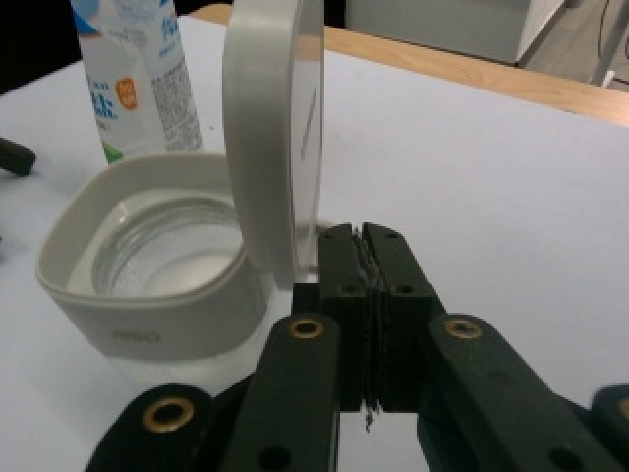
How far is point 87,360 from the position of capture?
233 millimetres

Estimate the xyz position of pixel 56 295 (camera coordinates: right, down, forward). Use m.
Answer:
(-0.081, 0.019, 0.134)

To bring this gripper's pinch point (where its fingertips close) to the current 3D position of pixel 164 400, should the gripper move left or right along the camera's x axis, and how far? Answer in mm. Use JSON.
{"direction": "left", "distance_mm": 31}

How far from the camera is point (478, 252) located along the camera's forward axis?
0.262m

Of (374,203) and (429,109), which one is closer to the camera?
(374,203)

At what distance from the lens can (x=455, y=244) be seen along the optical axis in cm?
26.8

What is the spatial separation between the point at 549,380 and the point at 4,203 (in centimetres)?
38.9

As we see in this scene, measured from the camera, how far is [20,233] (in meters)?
0.308

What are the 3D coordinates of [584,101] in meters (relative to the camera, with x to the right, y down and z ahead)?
(0.260, -0.130, 0.404)

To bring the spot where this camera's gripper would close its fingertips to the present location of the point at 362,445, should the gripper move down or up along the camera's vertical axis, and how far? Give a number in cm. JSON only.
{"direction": "down", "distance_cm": 8.8}

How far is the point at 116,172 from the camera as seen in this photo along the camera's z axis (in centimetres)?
17.6

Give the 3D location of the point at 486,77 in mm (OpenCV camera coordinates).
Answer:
(182, -168, 447)

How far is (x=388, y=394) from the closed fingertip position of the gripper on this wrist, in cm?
4.1

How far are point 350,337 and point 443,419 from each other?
2.0 centimetres

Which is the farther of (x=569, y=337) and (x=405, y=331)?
(x=569, y=337)

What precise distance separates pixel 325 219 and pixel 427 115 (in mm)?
155

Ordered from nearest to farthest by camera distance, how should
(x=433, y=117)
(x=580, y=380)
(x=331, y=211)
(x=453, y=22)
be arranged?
1. (x=580, y=380)
2. (x=331, y=211)
3. (x=433, y=117)
4. (x=453, y=22)

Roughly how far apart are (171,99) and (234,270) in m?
0.140

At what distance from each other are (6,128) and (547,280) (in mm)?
479

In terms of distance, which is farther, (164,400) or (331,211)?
(331,211)

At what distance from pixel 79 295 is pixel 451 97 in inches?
13.97

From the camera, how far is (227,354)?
156 millimetres

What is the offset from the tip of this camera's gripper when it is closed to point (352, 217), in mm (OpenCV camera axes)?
(16, -19, 180)

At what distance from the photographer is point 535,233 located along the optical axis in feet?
0.883

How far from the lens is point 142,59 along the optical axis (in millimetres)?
204

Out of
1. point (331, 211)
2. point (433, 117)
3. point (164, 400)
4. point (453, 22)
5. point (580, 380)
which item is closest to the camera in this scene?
point (164, 400)

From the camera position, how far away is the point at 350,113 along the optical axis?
0.382 meters
